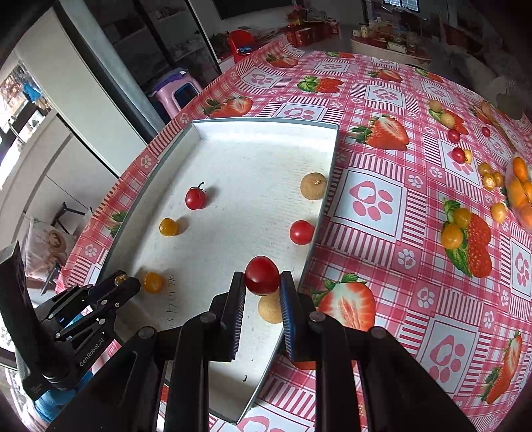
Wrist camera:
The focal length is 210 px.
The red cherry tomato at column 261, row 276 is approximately two centimetres in width.
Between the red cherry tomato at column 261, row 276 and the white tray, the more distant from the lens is the white tray.
